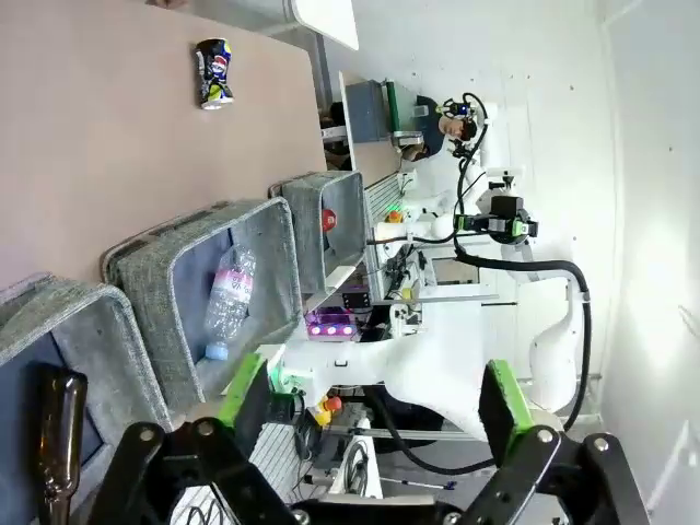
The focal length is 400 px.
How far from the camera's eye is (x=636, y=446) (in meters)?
2.733

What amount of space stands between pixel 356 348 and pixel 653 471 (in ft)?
10.701

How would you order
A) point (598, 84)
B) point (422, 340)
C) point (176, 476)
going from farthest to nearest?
point (598, 84) > point (422, 340) > point (176, 476)

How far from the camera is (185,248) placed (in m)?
0.372

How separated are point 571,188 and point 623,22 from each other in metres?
1.664

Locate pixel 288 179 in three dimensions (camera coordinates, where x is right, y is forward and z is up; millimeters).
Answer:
(-132, 820, 187)

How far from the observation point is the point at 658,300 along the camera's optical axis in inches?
100.62

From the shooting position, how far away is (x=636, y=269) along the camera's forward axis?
2.941 m

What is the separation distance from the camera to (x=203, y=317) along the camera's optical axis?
1.779 feet

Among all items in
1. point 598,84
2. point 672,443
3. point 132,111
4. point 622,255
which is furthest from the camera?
point 622,255

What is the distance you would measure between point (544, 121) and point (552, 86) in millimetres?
343

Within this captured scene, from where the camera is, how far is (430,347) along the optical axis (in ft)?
3.066

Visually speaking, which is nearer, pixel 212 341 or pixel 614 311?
pixel 212 341

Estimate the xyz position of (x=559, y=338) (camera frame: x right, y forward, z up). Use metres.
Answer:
(0.449, 0.764, -0.151)

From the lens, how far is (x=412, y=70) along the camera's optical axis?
10.852 ft

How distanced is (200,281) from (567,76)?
11.944 feet

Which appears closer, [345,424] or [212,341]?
[212,341]

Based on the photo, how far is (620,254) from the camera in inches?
128.39

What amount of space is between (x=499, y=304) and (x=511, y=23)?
8.871ft

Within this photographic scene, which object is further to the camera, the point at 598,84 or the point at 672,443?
the point at 598,84

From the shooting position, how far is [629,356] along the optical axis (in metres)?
3.096

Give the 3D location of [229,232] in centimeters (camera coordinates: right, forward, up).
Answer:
(-19.2, 60.7, 5.7)

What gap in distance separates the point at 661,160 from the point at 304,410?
3.082 metres
